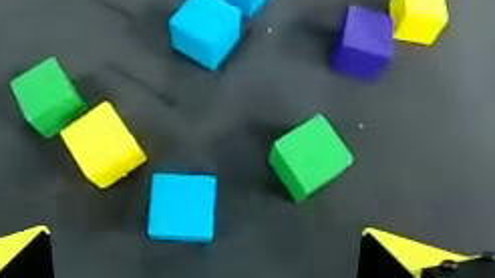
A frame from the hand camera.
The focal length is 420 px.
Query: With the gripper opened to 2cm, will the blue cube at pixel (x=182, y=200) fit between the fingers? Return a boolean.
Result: false
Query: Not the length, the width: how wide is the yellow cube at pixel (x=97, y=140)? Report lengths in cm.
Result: approximately 3.0cm
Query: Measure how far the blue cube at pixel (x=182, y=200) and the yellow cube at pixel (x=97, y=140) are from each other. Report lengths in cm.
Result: approximately 5.3cm
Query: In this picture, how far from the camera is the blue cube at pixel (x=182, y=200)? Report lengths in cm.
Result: approximately 19.3cm
